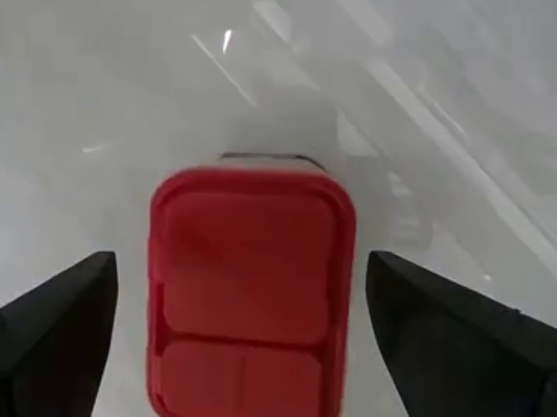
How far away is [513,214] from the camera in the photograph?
0.625ft

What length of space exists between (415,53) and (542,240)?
0.266 ft

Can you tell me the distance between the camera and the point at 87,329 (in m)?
0.08

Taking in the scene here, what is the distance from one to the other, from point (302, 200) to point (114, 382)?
0.15 metres

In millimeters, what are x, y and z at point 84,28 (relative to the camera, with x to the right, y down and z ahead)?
(-76, -71, 182)

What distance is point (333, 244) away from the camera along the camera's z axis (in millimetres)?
108

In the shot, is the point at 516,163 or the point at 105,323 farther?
the point at 516,163

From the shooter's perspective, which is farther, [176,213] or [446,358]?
[176,213]

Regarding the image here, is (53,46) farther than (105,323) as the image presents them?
Yes

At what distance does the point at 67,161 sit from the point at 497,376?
0.559 feet

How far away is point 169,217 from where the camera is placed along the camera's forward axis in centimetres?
10.8

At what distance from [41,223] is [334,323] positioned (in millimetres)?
141

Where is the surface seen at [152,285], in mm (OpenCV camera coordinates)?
(-29, 18, 112)

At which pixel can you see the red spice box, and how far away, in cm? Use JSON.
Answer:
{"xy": [251, 297], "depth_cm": 11.0}

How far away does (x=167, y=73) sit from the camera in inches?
7.27

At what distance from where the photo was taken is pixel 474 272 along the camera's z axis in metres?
0.19

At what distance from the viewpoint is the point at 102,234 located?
195 millimetres

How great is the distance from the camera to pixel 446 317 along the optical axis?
8.3 centimetres
